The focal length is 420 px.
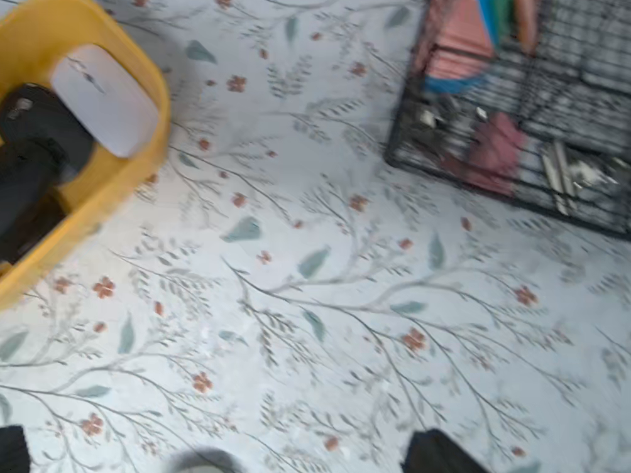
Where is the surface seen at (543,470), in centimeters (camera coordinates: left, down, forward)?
(-15.3, 15.3, 35.1)

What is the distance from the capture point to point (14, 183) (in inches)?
10.52

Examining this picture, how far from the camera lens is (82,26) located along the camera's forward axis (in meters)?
0.311

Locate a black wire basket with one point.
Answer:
[616, 69]

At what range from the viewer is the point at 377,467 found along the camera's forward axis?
1.093ft

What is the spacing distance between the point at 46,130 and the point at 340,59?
0.263 m

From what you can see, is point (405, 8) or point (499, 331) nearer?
point (499, 331)

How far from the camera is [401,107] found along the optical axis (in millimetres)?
384

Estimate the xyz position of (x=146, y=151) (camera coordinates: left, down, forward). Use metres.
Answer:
(0.123, -0.058, 0.286)

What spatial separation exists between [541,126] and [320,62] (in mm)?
190

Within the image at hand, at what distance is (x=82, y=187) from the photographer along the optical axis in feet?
1.085

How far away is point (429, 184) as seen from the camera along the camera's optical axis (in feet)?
1.246

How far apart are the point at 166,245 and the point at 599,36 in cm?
41.4

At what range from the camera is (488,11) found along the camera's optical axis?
0.303m

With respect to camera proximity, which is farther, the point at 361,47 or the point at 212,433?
the point at 361,47

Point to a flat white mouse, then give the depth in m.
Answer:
(107, 98), 0.325 m

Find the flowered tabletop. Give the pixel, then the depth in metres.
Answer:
(287, 297), 0.344 metres

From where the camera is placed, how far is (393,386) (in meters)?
0.345

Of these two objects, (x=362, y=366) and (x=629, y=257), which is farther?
(x=629, y=257)

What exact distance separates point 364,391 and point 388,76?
24.9cm
